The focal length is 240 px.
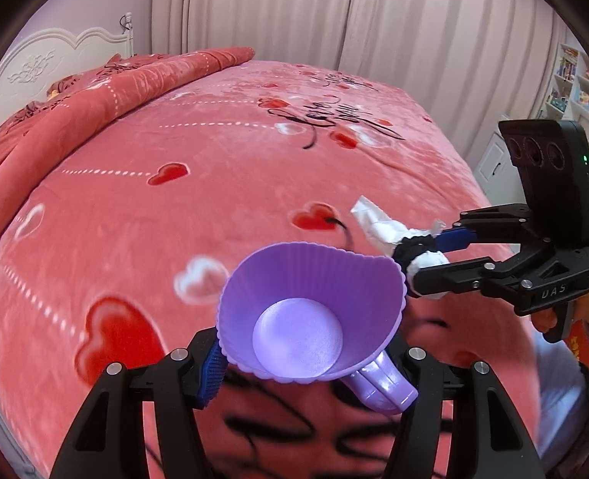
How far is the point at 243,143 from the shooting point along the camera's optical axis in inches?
13.76

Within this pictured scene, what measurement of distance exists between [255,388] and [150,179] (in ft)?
0.947

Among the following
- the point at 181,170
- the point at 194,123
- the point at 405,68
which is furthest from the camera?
the point at 405,68

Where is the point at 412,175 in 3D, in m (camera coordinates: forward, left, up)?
(0.342, -0.192, 0.107)

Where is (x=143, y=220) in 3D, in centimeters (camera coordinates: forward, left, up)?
(22.3, 16.7, 2.4)

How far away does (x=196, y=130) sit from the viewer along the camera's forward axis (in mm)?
383

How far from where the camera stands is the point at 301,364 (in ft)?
0.346

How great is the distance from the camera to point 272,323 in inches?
4.66

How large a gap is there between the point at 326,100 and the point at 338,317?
2.107ft

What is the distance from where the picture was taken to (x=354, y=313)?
11.1cm

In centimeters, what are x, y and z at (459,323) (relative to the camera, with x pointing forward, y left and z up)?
(17.5, -15.8, -7.8)

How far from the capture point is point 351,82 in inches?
34.16

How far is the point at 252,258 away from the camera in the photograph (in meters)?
0.110

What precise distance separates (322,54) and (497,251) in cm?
164.6

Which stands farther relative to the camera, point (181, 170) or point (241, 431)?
point (181, 170)

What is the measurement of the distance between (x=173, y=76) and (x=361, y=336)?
3.030 feet

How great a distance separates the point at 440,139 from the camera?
1.774 feet

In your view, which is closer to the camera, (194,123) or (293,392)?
(293,392)

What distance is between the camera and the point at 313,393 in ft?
0.442

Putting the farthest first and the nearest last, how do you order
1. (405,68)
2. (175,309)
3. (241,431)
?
(405,68)
(175,309)
(241,431)

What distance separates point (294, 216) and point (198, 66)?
36.02 inches

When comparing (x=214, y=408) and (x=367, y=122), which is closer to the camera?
(x=214, y=408)

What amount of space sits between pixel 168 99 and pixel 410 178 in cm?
70.2
